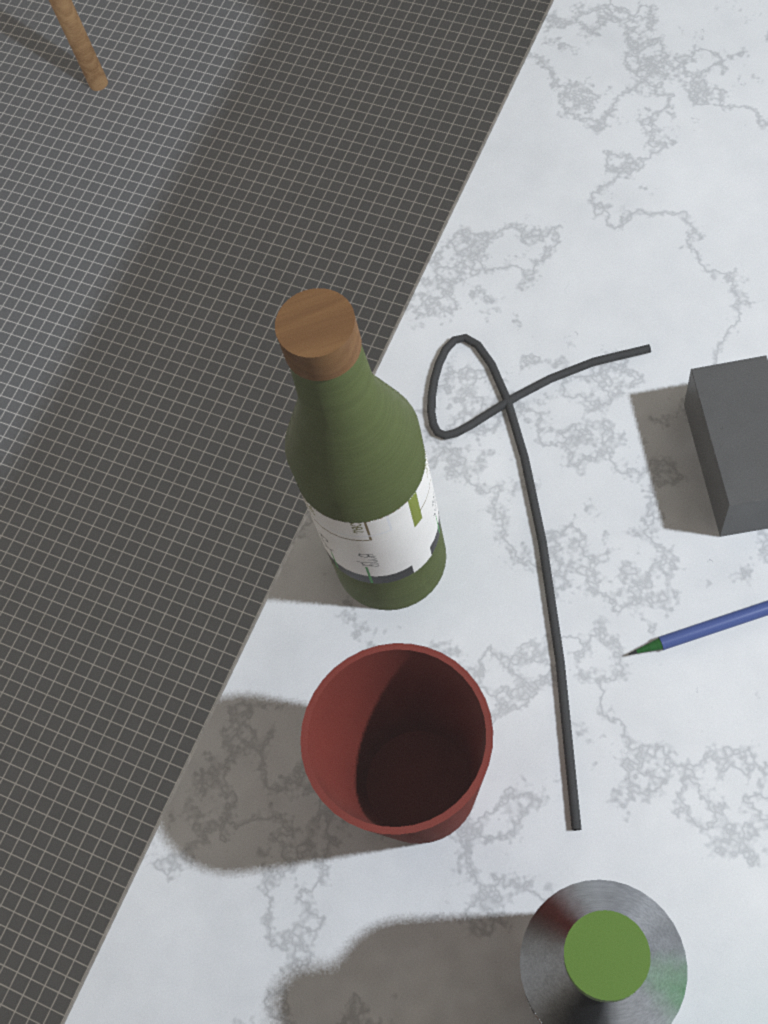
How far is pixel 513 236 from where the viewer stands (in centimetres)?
74.4

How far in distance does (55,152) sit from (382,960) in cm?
146.5

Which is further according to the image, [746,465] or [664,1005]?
[746,465]

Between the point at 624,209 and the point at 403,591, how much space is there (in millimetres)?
278

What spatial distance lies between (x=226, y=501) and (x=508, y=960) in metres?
0.989

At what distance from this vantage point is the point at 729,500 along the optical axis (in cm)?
61.5

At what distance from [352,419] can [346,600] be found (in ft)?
0.604

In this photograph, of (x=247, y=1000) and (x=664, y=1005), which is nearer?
(x=664, y=1005)

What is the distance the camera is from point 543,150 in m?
0.767

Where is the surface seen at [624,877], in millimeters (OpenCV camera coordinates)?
(113, 172, 587)

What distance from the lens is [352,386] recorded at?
48.1 centimetres

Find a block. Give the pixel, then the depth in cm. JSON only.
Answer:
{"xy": [732, 440], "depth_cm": 62.8}

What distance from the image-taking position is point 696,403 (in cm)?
64.9

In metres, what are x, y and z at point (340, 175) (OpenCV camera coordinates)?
(-0.059, -0.456, 1.692)

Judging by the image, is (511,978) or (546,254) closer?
(511,978)

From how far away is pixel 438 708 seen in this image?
591mm

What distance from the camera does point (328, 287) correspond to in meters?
1.620

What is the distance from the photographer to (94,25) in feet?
6.123
